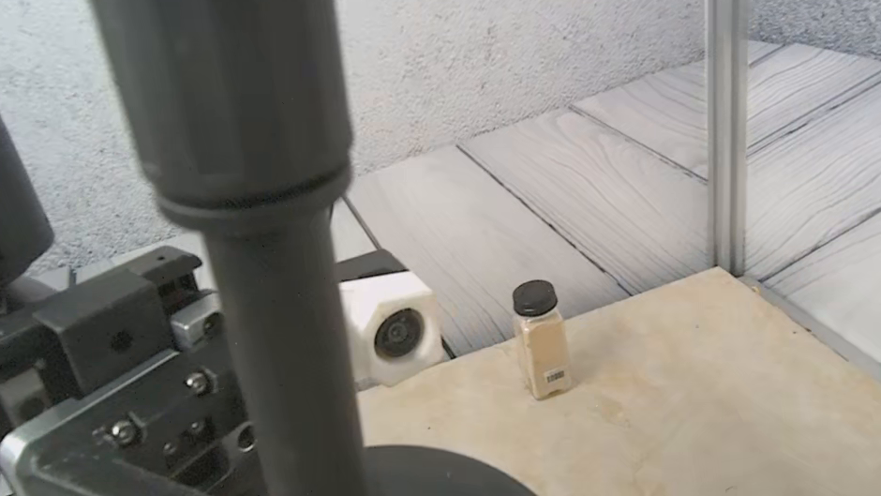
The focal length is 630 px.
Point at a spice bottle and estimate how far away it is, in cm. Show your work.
Position in the image: (541, 338)
Opposite edges: (529, 282), (552, 394)
Span in the image = √((552 − 529)² + (394 − 282)²) = 114 px
True span ≈ 11.1 cm
Depth = focal length × true span ÷ span in the image = 630 × 11.1 ÷ 114 = 61.3 cm
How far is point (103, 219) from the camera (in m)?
0.574
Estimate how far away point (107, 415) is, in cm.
15.5
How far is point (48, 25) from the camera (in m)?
0.502
